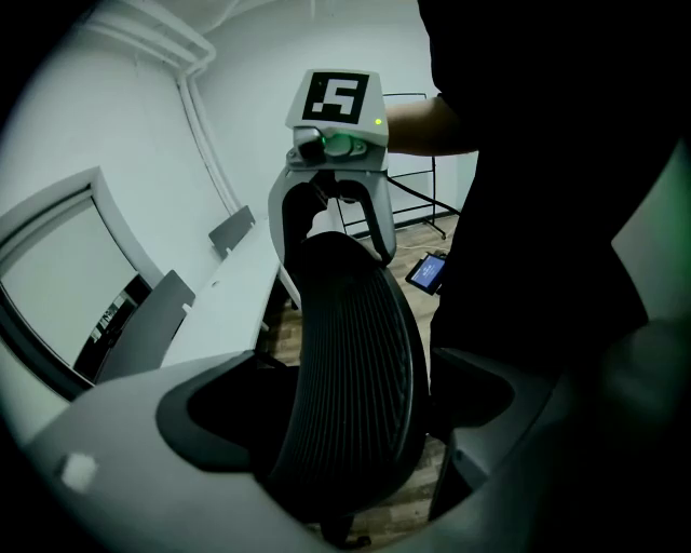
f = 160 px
Query: Is the spot at pixel (227, 216) more in the foreground than the white table at (220, 302)?
Result: no
Query: Give the depth of the spot at pixel (241, 213) relative to the camera. Use m.
Result: 1.53
Query: Is the spot at pixel (428, 189) nearer to the point the photo was taken from than the spot at pixel (274, 166)?
Result: no
Query: Determine whether the spot at pixel (455, 200) or the spot at pixel (361, 136) is closer to the camera.
Result: spot at pixel (361, 136)
Query: What's the distance between the spot at pixel (428, 189) and the white table at (220, 302)? Use m.
Result: 2.61
Query: Can you tell how far the spot at pixel (233, 322) is from the camera? Use m.
Result: 0.64
Query: How distant is the spot at pixel (227, 216) from the spot at pixel (274, 166)? Use m.
Result: 0.78
